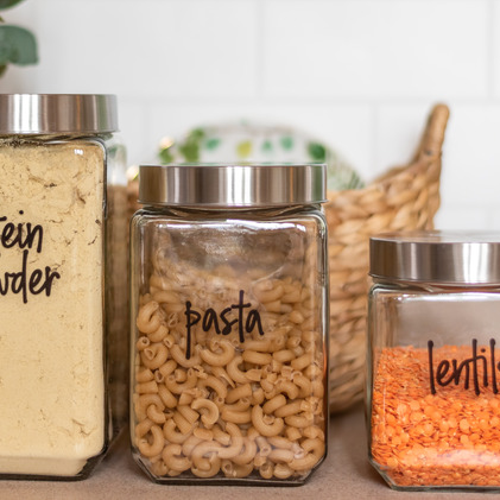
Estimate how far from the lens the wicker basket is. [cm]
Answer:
Around 94.9 cm.
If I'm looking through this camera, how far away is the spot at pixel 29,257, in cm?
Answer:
It's 85.0 cm away.
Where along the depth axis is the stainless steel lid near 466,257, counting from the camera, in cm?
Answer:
About 83.0 cm from the camera.
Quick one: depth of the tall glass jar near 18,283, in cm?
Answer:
Around 85.1 cm.
